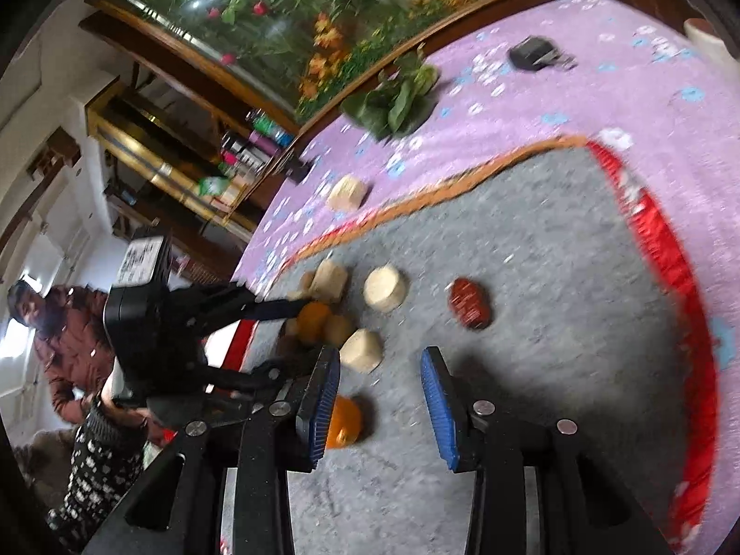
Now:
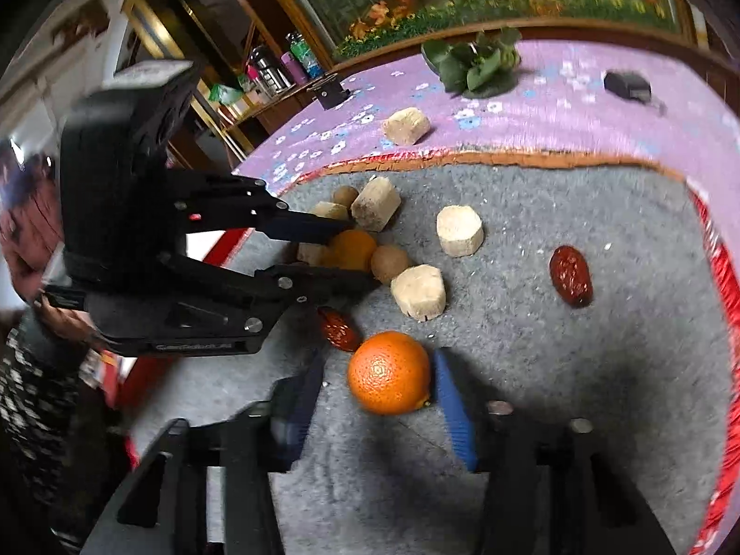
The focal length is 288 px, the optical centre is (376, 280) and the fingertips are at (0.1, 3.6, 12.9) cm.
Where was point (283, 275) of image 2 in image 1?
[272, 367]
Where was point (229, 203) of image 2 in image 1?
[224, 308]
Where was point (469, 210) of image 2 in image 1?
[387, 270]
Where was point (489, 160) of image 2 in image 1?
[406, 209]
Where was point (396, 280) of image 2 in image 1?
[343, 347]
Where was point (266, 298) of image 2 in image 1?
[264, 386]
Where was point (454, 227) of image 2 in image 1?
[377, 289]
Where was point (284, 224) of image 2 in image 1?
[262, 313]
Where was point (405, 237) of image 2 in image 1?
[355, 303]
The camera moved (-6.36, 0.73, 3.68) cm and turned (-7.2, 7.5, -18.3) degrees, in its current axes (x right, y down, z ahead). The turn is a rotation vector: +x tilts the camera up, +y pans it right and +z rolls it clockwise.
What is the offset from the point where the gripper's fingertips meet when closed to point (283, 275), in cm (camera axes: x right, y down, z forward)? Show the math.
Match in image 1: (272, 367)
Lens distortion: too large to triangulate
Estimated depth ~ 12.9 cm
Right of the camera = (x - centre x) * depth / focal length = (283 - 376) * 12.9 / 288 = -4.2 cm
Down from the camera = (y - centre y) * depth / focal length = (275 - 280) * 12.9 / 288 = -0.2 cm
From the fingertips = (right, down, depth) - fingertips = (-4.2, -0.2, 12.9) - (0.1, 3.6, 12.9) = (-4.3, -3.8, 0.0) cm
Is that point where the fingertips would close? no
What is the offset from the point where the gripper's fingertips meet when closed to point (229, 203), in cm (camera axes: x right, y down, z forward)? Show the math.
Match in image 1: (224, 308)
Lens distortion: too large to triangulate
Estimated depth ~ 14.6 cm
Right of the camera ~ -8.4 cm
Down from the camera ~ -4.4 cm
From the fingertips = (right, down, depth) - fingertips = (-8.4, -4.4, 14.6) - (0.1, 3.6, 12.9) = (-8.5, -8.0, 1.7) cm
Is that point where the fingertips would close? no
